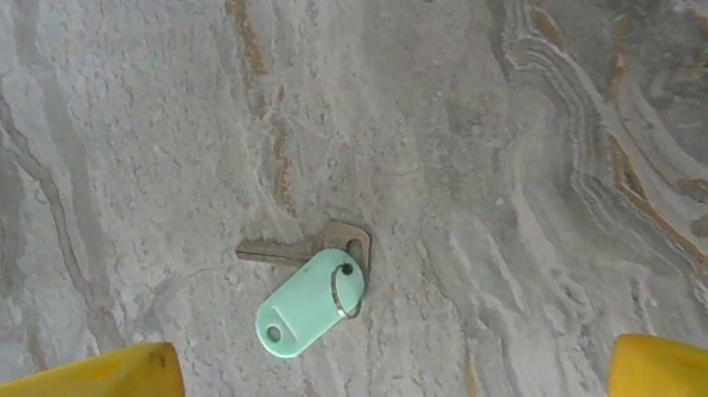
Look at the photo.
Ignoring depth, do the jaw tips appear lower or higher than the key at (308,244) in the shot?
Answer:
lower
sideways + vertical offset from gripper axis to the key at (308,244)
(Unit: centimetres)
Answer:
left 3.0, down 3.9
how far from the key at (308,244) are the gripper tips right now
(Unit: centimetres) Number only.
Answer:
10.6
